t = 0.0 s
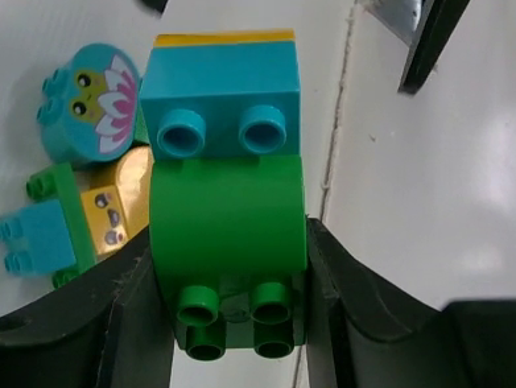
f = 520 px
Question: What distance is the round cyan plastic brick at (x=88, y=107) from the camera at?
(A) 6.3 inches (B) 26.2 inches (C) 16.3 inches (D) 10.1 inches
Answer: (D)

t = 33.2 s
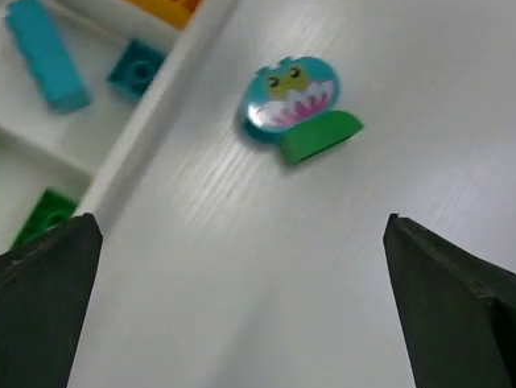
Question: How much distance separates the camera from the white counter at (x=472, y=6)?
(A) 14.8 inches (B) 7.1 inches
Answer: (A)

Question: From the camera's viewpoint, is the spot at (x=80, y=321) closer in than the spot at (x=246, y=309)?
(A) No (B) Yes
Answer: (B)

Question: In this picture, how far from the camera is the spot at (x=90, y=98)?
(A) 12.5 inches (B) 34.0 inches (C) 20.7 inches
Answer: (A)

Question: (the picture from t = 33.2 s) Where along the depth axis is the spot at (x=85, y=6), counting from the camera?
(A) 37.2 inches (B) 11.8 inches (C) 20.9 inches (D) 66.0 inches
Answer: (B)

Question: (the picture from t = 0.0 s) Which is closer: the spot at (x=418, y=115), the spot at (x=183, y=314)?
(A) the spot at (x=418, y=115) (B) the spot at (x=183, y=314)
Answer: (B)

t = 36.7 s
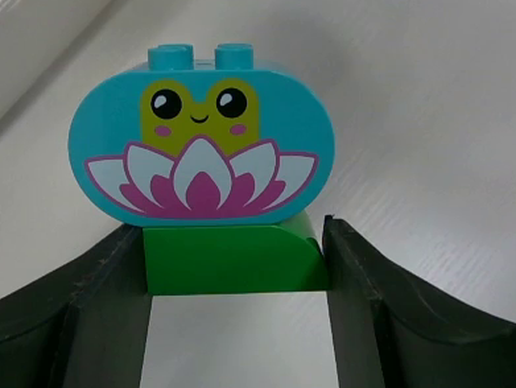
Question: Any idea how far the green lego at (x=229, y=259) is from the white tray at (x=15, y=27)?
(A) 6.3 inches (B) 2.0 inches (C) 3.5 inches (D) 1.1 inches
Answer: (A)

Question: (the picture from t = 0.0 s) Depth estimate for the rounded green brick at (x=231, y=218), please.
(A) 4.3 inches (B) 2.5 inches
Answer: (A)

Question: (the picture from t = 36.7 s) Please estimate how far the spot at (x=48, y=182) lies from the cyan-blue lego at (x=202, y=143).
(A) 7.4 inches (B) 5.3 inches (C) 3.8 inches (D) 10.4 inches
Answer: (A)

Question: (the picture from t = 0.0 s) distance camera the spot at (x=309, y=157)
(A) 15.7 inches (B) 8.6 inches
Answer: (A)

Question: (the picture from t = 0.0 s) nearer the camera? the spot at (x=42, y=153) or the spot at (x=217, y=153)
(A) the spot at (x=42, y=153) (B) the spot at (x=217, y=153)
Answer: (B)

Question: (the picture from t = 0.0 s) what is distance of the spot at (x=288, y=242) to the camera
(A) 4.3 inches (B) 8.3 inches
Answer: (A)

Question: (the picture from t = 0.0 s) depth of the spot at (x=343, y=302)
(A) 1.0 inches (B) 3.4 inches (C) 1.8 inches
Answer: (B)

